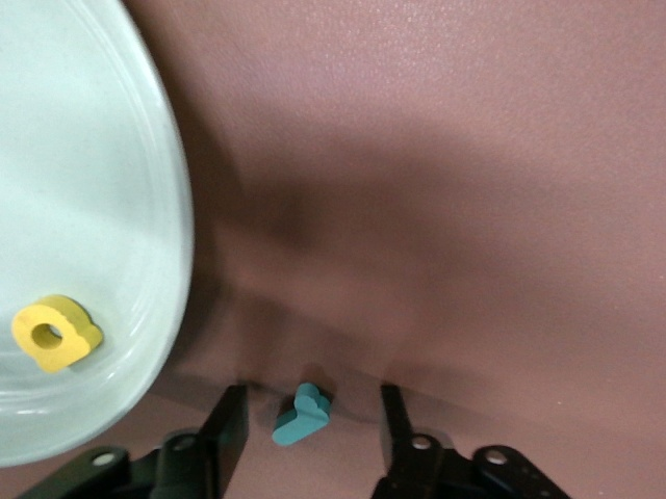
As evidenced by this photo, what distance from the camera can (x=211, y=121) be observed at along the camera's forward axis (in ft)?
0.401

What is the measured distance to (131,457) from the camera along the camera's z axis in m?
0.174

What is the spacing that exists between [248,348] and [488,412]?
0.094 m

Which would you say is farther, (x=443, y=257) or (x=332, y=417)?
(x=332, y=417)

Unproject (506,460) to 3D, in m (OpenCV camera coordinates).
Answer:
(0.044, 0.053, 0.104)

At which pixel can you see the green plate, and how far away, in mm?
(125, 208), 130 mm

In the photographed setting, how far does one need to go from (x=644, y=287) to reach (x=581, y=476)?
8.3cm

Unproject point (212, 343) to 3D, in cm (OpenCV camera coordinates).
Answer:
(-4.6, 3.3, 15.0)

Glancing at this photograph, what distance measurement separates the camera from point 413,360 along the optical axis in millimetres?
146

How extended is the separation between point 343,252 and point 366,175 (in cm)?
2.6

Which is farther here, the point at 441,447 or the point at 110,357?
the point at 110,357

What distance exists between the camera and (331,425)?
6.28 inches

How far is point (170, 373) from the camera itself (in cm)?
15.6

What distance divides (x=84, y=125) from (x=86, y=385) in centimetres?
9.1

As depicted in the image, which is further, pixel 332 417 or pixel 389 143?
pixel 332 417

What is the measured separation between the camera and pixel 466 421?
15.4cm

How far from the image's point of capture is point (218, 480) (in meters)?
0.124

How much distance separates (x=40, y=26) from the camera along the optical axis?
0.113 meters
